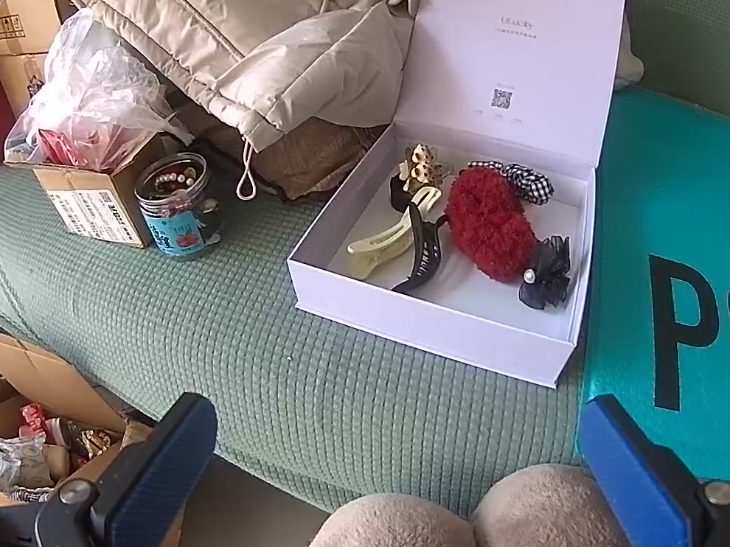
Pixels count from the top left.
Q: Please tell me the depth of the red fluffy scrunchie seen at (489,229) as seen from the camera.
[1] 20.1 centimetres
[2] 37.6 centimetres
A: 2
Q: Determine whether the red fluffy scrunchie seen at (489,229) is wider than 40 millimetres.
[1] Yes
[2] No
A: 1
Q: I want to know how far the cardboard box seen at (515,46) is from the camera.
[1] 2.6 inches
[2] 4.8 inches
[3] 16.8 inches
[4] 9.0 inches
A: 3
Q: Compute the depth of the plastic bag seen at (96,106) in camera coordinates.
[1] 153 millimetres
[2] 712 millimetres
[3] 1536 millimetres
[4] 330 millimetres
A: 4
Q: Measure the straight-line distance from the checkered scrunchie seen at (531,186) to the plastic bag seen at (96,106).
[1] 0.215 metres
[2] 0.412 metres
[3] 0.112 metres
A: 2
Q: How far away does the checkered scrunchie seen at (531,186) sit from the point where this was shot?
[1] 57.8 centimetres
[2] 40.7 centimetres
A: 2
